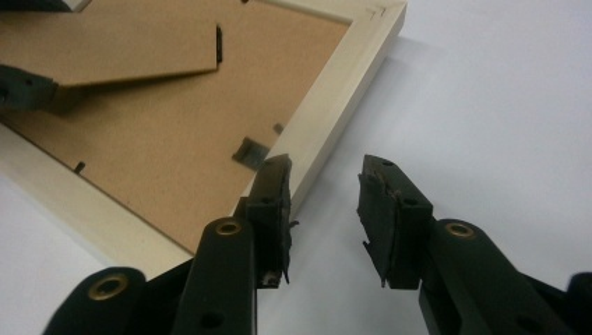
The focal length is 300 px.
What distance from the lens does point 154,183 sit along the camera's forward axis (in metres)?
0.163

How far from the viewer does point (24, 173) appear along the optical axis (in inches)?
6.81

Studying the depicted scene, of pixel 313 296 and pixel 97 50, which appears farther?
pixel 97 50

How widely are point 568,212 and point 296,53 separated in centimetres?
16.4

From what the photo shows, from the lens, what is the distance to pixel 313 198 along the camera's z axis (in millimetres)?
163

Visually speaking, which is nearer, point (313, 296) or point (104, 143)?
point (313, 296)

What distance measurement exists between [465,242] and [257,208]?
47 mm

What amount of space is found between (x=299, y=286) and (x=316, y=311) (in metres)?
0.013

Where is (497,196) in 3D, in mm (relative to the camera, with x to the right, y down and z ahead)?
(101, 15, 151)

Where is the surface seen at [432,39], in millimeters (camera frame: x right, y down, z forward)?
(93, -87, 206)

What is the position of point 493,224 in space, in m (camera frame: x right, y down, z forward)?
(0.095, 0.027, 0.145)

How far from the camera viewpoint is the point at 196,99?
0.183 meters

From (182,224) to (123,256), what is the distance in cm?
2.7

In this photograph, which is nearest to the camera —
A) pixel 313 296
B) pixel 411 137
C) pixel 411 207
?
pixel 411 207

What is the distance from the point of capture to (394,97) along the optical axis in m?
0.187

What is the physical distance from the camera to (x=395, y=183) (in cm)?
8.3

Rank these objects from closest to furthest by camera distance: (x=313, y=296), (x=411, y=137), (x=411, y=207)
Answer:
(x=411, y=207)
(x=313, y=296)
(x=411, y=137)

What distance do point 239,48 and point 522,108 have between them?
0.567ft

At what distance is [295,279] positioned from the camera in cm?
14.6

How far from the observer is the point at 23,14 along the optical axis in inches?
7.04

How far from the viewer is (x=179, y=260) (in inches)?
4.92

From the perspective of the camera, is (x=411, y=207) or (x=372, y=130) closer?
(x=411, y=207)

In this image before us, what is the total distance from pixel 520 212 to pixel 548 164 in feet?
0.109
